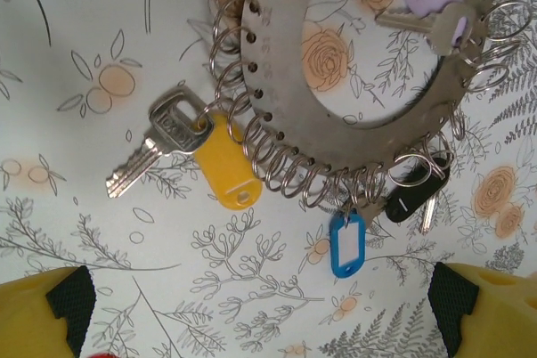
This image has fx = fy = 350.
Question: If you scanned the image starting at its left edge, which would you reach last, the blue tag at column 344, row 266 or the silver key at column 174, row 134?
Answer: the blue tag

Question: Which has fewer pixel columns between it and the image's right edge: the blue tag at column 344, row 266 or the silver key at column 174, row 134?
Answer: the blue tag

